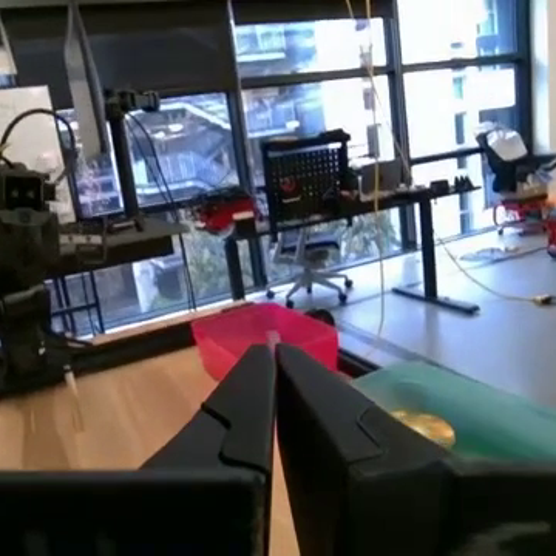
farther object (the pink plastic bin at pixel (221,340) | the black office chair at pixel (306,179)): black office chair
